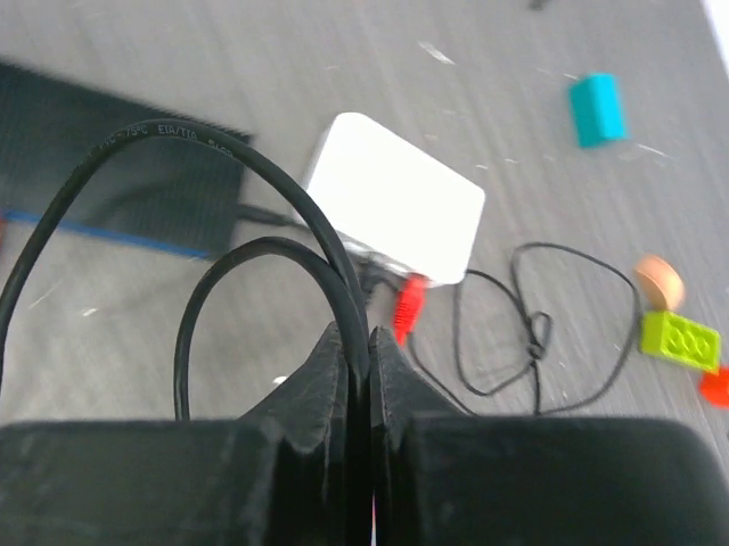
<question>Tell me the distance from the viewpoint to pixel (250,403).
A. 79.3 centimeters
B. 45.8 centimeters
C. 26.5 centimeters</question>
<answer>C.</answer>
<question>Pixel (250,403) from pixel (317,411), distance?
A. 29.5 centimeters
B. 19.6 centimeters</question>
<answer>B.</answer>
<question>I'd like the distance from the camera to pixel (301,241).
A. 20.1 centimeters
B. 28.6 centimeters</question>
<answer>B.</answer>
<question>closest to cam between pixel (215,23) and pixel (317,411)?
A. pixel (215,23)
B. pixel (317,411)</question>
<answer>B.</answer>
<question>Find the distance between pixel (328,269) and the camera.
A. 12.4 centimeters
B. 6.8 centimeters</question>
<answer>A.</answer>
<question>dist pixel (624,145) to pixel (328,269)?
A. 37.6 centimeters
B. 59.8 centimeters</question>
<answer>A.</answer>
